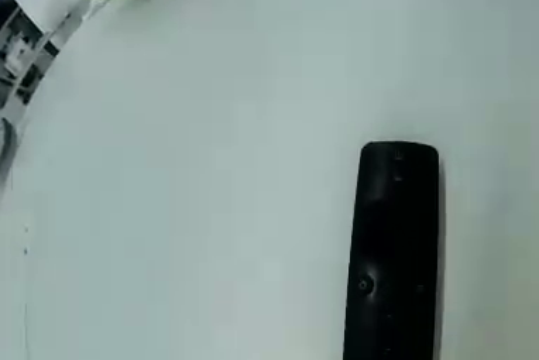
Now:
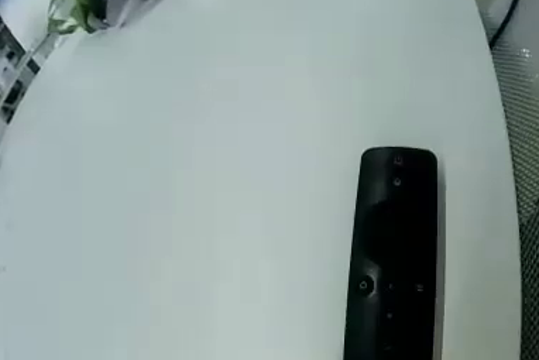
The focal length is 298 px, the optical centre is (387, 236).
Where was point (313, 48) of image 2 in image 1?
[460, 36]
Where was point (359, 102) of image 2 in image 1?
[522, 100]
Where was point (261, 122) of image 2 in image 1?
[429, 102]
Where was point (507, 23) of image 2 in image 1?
out of view
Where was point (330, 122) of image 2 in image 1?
[503, 115]
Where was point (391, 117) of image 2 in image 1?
out of view
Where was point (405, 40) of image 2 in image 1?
out of view
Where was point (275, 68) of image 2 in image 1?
[425, 48]
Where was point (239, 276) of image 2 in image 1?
hidden
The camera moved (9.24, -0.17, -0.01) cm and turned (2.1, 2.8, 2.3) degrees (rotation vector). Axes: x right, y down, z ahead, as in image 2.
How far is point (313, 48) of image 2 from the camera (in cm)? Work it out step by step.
Match in image 1: (460, 36)
Lens distortion: too large to triangulate
Depth ≈ 18.3 cm
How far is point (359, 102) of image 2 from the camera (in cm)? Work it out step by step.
Match in image 1: (522, 100)
Lens distortion: too large to triangulate
Depth ≈ 16.9 cm
